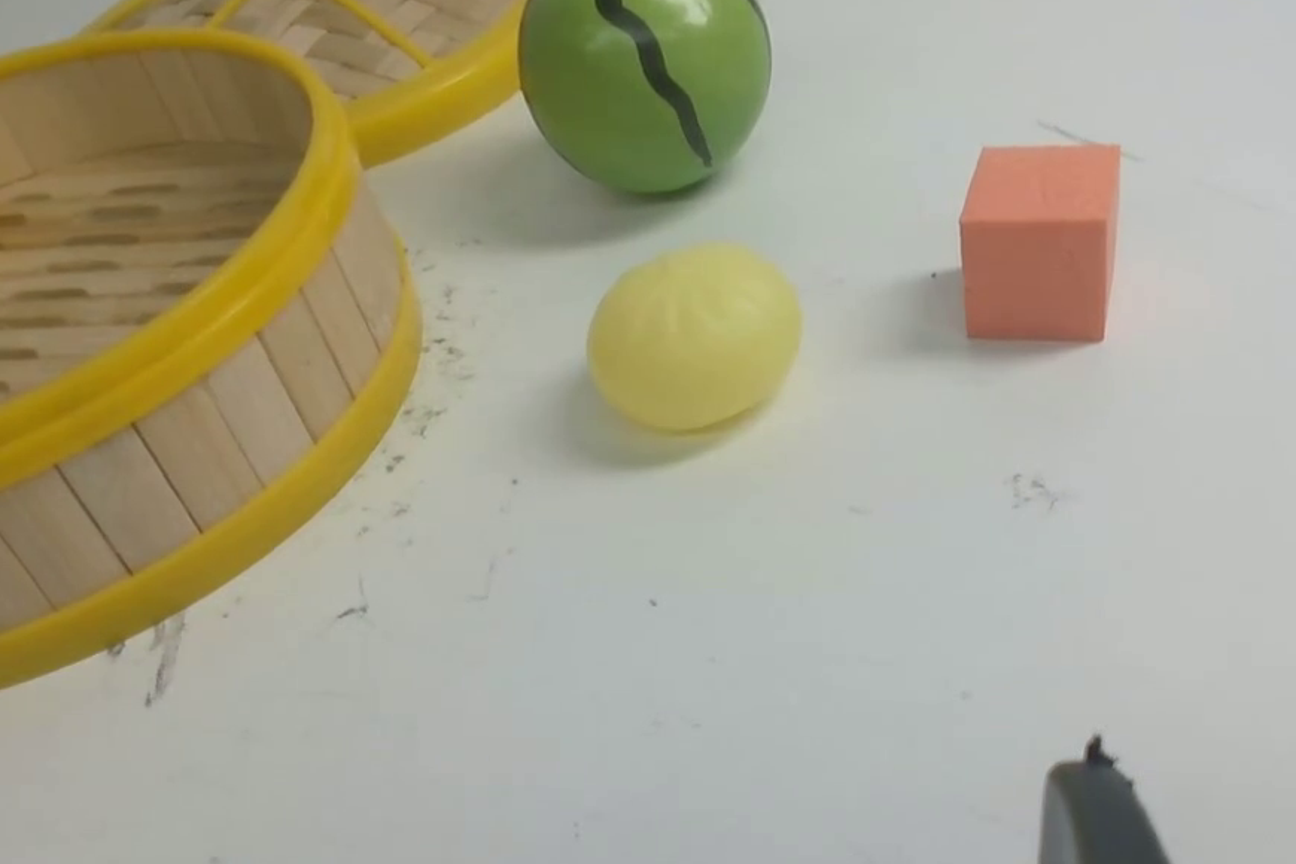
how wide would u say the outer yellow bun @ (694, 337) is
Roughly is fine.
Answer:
52 mm
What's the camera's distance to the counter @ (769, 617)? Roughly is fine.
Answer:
285 mm
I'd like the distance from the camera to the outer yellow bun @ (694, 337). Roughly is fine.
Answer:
309 mm
